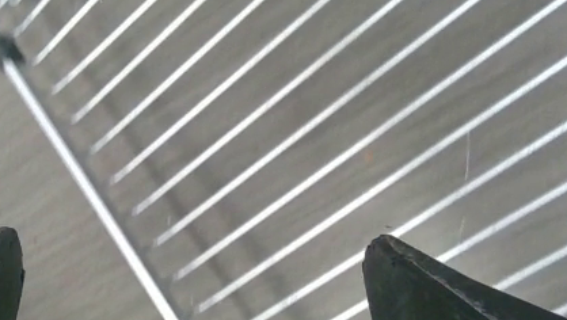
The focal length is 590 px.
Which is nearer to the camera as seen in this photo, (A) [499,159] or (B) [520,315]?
(B) [520,315]

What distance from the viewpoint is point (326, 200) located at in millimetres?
363

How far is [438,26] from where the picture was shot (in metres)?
0.337

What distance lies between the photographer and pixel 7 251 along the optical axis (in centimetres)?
12.9

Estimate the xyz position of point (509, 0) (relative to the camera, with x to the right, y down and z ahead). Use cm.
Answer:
(11.6, -8.3, 32.6)

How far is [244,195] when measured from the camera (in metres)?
0.377

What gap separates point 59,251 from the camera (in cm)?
42.2

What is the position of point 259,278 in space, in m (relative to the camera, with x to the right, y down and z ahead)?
(-0.016, 0.077, 0.379)

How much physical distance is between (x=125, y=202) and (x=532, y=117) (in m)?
0.257

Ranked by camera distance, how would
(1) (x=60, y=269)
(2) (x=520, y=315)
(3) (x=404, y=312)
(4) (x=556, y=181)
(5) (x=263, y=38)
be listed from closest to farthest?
(2) (x=520, y=315) < (3) (x=404, y=312) < (4) (x=556, y=181) < (5) (x=263, y=38) < (1) (x=60, y=269)

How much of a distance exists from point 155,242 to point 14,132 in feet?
0.469

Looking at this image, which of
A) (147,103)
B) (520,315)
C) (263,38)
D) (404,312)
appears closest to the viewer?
(520,315)

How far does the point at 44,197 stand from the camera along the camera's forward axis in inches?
16.60

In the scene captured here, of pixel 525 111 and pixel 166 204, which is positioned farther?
pixel 166 204

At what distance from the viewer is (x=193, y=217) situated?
1.273ft

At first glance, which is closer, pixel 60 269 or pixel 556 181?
pixel 556 181

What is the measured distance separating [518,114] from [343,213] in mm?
108

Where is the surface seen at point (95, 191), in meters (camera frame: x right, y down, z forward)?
(-0.110, 0.019, 0.331)

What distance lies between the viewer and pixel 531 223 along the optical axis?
0.332m

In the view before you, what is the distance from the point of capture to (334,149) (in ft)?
1.177

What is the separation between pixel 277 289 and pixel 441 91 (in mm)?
155

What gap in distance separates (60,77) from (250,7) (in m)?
0.151

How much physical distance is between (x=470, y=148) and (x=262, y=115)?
12.1 centimetres
